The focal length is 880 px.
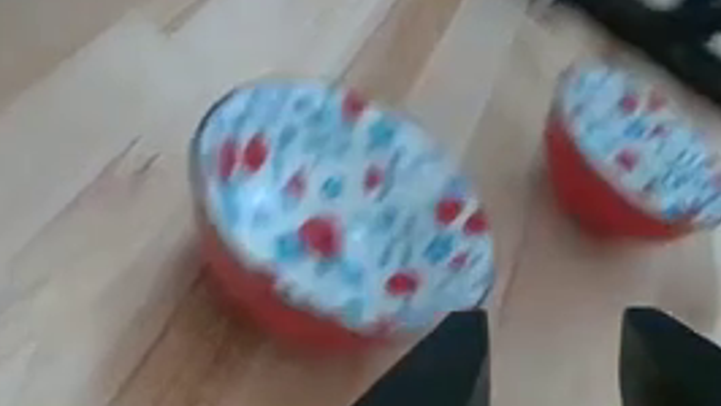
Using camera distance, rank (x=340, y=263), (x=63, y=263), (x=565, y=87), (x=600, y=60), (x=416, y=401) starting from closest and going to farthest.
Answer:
(x=416, y=401), (x=63, y=263), (x=340, y=263), (x=565, y=87), (x=600, y=60)

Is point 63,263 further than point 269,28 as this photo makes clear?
No

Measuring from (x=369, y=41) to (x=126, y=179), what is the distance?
0.199 m

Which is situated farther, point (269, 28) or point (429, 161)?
point (269, 28)

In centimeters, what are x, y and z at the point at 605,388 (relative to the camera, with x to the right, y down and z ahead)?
(11.7, 8.8, 40.5)

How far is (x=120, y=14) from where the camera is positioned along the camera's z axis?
0.426 metres

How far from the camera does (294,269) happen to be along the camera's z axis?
358 millimetres

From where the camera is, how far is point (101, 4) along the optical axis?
424mm

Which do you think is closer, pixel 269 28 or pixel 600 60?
pixel 269 28

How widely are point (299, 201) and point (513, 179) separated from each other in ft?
0.518

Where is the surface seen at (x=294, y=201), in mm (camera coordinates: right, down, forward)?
(-26, -1, 371)

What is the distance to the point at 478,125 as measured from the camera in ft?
1.657

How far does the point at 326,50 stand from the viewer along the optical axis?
1.596 ft

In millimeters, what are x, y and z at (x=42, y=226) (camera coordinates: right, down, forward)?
(-111, 8, 329)

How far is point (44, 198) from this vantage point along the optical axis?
33.7cm

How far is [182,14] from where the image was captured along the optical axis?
44.8cm

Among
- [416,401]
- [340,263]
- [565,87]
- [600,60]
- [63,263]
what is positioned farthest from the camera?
[600,60]

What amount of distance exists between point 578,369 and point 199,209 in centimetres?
20.3

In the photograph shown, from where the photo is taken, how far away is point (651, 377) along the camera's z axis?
0.290 ft

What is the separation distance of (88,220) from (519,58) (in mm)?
339

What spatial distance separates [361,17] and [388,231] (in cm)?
19.7

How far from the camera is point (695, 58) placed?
2.293ft

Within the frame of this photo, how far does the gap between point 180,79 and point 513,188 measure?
0.185 meters
